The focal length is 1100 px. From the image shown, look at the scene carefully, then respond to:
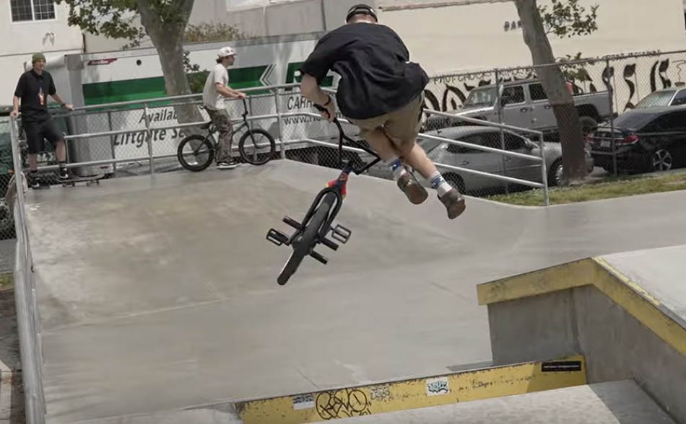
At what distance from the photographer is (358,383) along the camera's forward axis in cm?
731

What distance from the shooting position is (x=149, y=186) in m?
14.8

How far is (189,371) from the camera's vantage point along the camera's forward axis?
7918 millimetres

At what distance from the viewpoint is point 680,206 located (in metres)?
13.7

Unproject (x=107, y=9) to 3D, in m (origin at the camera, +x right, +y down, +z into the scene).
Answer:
(-5.40, -4.64, 25.19)

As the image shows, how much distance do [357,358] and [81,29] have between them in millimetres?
19573

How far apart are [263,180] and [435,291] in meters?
5.06

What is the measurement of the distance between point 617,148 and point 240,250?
481 inches

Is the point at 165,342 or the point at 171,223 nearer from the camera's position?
the point at 165,342

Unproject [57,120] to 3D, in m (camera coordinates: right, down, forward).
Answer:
(-5.21, -1.67, 20.06)

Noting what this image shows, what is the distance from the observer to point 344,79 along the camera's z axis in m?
6.42

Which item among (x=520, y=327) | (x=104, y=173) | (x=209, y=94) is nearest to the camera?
(x=520, y=327)

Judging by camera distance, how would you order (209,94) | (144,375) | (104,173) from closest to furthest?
(144,375), (209,94), (104,173)

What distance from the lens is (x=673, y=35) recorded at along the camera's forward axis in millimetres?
39125

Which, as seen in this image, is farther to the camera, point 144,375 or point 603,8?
point 603,8

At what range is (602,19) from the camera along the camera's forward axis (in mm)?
38562

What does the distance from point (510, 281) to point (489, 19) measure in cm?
3121

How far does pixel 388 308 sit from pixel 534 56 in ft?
42.5

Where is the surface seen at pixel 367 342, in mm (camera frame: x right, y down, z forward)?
(187, 1009, 8516)

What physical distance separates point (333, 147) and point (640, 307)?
11344mm

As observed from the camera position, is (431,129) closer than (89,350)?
No

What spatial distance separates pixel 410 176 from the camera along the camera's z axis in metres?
7.11

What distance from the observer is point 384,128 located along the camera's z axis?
696 centimetres
